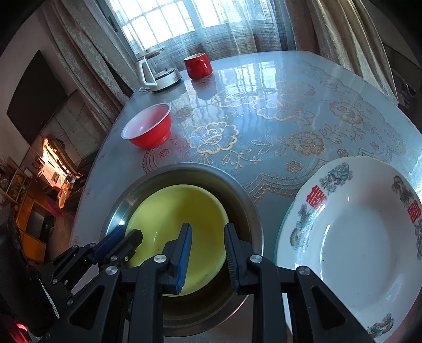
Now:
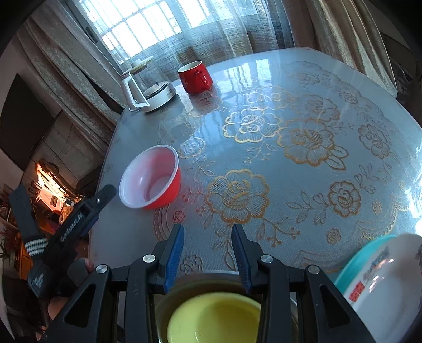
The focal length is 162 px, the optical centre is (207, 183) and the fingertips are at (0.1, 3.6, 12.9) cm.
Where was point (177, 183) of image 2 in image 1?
[167, 127]
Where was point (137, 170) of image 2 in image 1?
[138, 121]
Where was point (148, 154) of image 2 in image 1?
[148, 110]
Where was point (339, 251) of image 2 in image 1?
[299, 178]
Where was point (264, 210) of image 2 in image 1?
[231, 145]
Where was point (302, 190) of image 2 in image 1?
[267, 134]
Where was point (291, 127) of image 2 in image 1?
[267, 98]
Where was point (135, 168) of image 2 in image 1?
[137, 119]
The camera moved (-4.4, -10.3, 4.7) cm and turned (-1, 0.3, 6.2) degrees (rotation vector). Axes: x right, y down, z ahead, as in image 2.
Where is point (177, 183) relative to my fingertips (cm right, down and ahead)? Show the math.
In image 1: (167, 127)
Lens distortion: too large to triangulate
Depth by eye ≈ 23.7 cm
Right of the camera = (x - centre x) × depth / focal length = (177 - 207) × 23.7 / 162 = -4.4 cm
Down from the camera = (y - centre y) × depth / focal length = (183 - 183) × 23.7 / 162 = 0.0 cm
Offset = (right, down, depth) - fingertips = (-4.4, 0.0, 23.7) - (0.1, 3.6, 12.9) = (-4.5, -3.6, 10.8) cm
Between the fingers? no
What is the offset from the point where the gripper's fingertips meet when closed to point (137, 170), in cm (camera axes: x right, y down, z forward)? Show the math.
In image 1: (138, 121)
Lens distortion: too large to triangulate
Depth by eye ≈ 27.2 cm
Right of the camera ≈ -12.5 cm
Down from the camera ≈ -2.4 cm
Offset = (right, down, depth) - fingertips = (-12.5, -2.4, 27.2) - (0.1, 3.6, 12.9) = (-12.6, -6.0, 14.3) cm
Between the fingers? no
